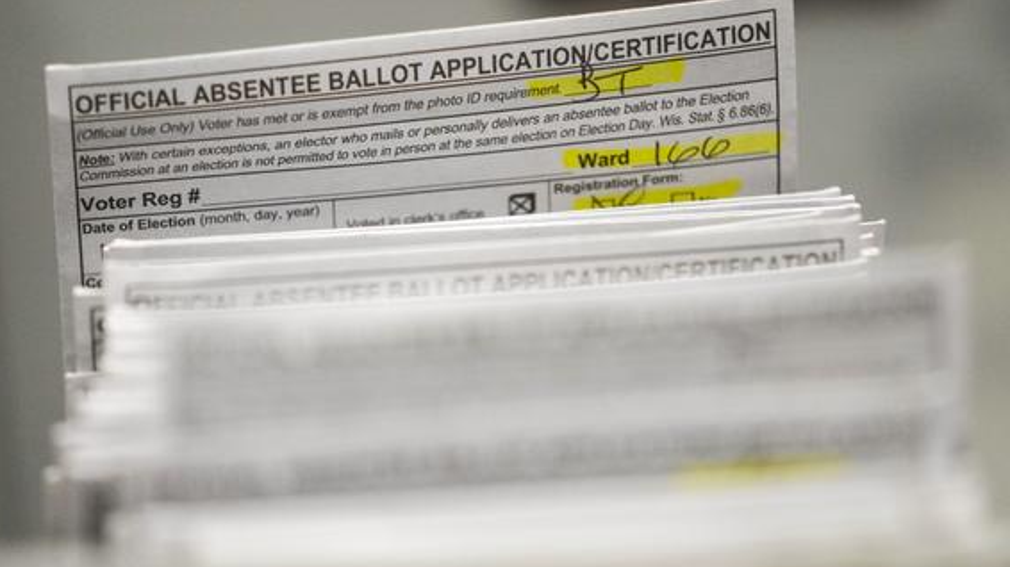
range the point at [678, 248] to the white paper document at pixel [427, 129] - 68 mm.
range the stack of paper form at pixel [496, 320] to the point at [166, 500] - 61 mm.
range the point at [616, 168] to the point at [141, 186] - 102 mm.
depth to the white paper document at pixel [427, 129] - 345 mm.
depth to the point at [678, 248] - 305 mm.
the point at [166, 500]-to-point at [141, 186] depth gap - 86 mm.
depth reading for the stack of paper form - 267 mm.
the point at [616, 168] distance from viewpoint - 343 mm.
